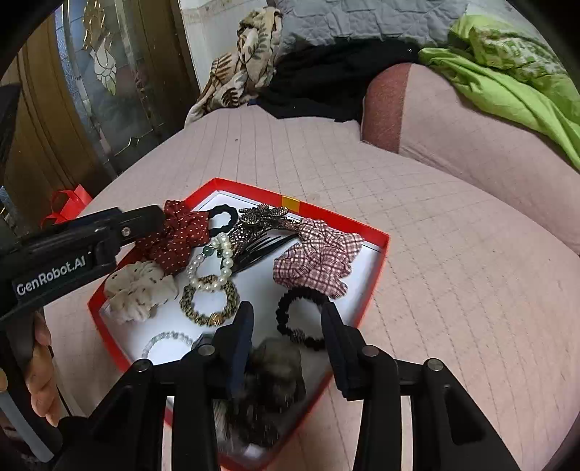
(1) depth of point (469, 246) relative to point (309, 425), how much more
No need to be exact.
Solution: Approximately 3 inches
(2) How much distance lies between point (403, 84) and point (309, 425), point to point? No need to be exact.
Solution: Approximately 23 inches
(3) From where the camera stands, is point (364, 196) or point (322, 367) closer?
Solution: Point (322, 367)
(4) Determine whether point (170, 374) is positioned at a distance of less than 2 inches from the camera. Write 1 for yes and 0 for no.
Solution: 0
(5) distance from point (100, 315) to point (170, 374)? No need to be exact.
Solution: Approximately 9 inches
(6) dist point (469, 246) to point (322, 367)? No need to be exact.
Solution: Approximately 10 inches
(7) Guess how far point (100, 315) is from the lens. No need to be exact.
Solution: Approximately 8 inches
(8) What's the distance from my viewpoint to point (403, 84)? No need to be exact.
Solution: Approximately 13 inches
